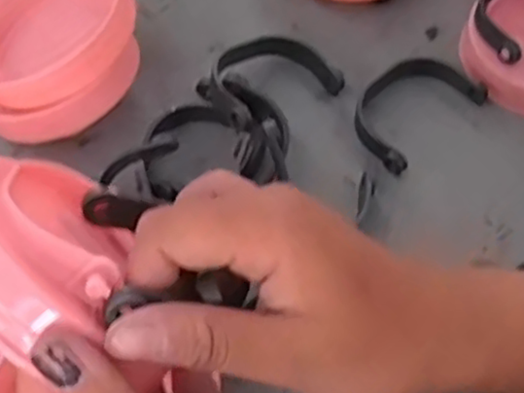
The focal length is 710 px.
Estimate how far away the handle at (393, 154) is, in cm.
40.9
